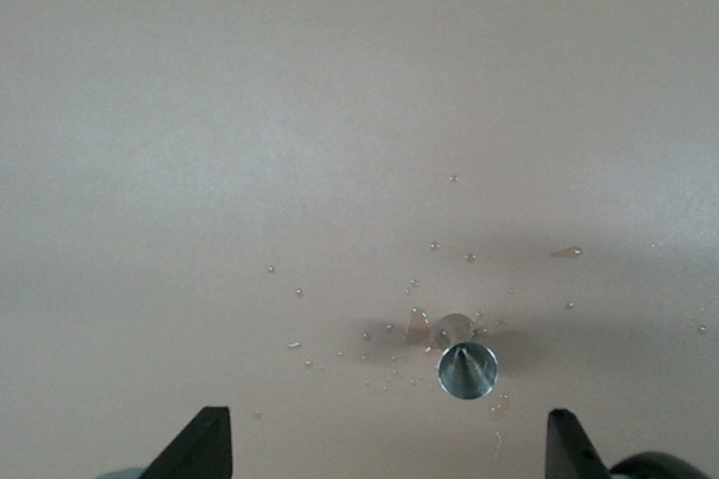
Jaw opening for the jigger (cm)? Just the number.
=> 5
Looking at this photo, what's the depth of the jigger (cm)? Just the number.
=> 43
